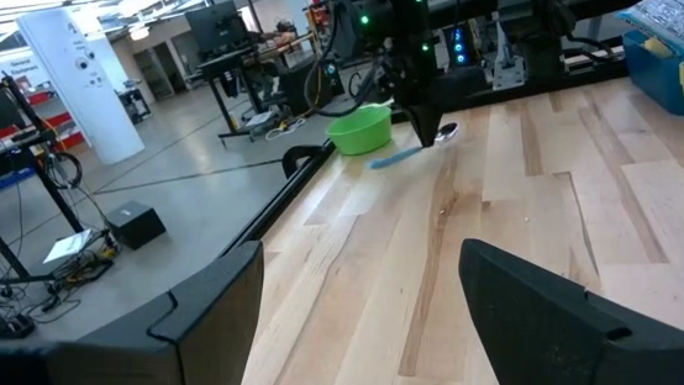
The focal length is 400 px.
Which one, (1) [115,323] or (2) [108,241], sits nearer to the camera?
(1) [115,323]

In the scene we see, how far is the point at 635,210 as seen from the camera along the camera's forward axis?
0.354 metres

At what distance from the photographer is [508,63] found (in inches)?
31.38

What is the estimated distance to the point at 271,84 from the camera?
15.340ft

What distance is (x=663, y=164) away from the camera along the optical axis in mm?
400

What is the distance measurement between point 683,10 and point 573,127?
0.553 ft

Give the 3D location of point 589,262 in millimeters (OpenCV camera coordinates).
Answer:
(192, 54, 317)

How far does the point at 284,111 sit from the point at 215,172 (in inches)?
43.91

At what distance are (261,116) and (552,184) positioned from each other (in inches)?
173.60

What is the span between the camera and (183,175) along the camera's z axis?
4.212 metres

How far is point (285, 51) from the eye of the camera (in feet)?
15.204

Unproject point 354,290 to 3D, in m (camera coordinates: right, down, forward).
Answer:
(0.012, 0.092, 0.377)

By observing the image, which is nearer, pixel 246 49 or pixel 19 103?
pixel 19 103

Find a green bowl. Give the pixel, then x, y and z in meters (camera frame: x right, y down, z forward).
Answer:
[361,130], at (0.032, -0.106, 0.681)

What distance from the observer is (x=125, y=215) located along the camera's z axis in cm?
321.1

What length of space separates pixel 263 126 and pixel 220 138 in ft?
2.528

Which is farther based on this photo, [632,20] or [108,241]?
[108,241]

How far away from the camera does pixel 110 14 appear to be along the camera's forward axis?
4997 millimetres
